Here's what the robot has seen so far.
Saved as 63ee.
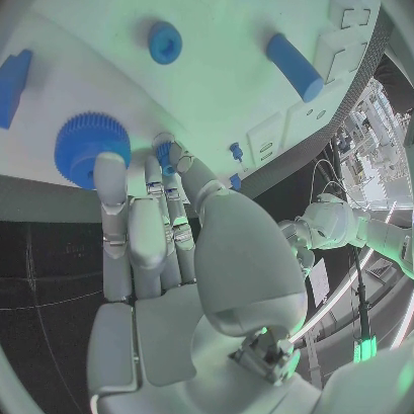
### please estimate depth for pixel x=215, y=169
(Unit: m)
The camera is 0.217 m from pixel x=215, y=169.

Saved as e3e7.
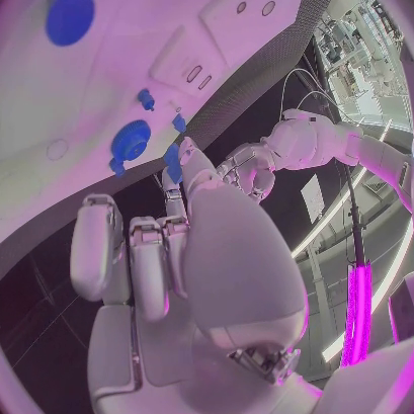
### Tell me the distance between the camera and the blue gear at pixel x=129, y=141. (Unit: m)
0.149 m or so.

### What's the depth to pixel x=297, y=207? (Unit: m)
It's 1.022 m away.

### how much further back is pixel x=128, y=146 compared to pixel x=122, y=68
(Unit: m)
The gap is 0.075 m.

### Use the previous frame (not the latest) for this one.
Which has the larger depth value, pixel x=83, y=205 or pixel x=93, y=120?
My answer is pixel x=83, y=205.

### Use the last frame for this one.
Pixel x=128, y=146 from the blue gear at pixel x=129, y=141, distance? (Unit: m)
My estimate is 0.006 m.

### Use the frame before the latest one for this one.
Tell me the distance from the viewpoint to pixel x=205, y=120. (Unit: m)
Maybe 0.112 m.

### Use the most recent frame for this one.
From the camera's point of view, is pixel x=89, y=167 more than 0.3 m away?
no

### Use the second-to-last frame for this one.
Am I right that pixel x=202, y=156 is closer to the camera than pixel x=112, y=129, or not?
no

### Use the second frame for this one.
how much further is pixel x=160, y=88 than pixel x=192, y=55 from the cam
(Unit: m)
It's 0.023 m deeper.

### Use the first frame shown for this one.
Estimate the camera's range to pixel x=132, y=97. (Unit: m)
The camera is 0.069 m from pixel x=132, y=97.

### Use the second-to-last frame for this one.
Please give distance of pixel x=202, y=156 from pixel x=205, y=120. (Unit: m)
Around 0.056 m.

